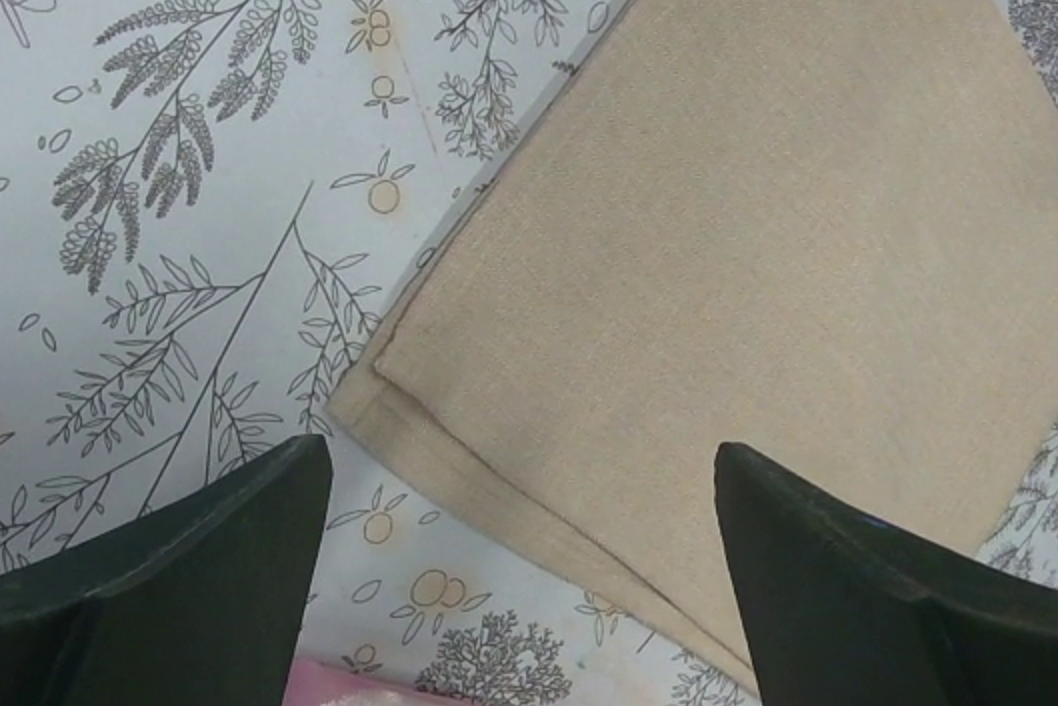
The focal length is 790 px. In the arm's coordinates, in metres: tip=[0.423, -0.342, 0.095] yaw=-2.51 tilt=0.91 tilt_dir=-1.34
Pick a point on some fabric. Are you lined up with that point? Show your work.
Fabric: at (807, 227)
Where the gripper would land if it went straight down: (411, 416)
Offset right in the image ≈ 0.142 m
Offset up in the image ≈ 0.057 m
Image right, in the arm's axes = (cos(yaw), sin(yaw)) = (cos(-2.51), sin(-2.51)) = (-0.807, -0.590)
Image up, in the arm's axes = (-sin(yaw), cos(yaw)) = (0.590, -0.807)
Move = offset right · image right + offset up · image up = 0.142 · (-0.807, -0.590) + 0.057 · (0.590, -0.807) = (-0.081, -0.130) m
Goal = tip + move = (0.423, -0.342) + (-0.081, -0.130) = (0.342, -0.472) m
Length of the move = √((-0.081)² + (-0.130)²) = 0.153 m
Lined up (within 0.02 m)? 0.153 ≥ 0.02, so no
